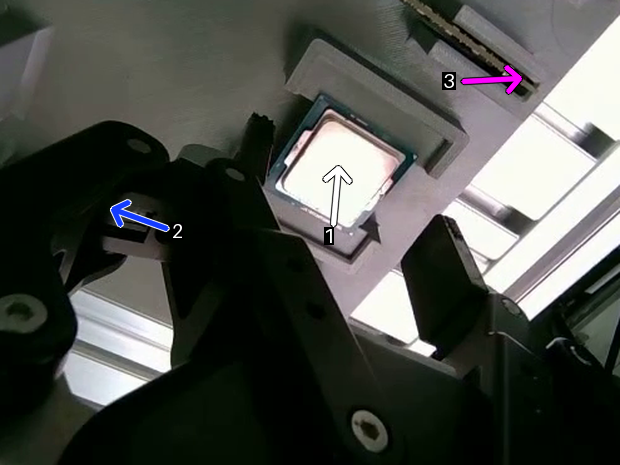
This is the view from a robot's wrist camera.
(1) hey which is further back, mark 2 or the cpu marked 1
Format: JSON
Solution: {"answer": "cpu marked 1"}
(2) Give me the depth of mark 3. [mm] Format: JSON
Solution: {"answer_mm": 129}
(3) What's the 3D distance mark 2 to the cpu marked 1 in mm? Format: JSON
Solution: {"answer_mm": 78}
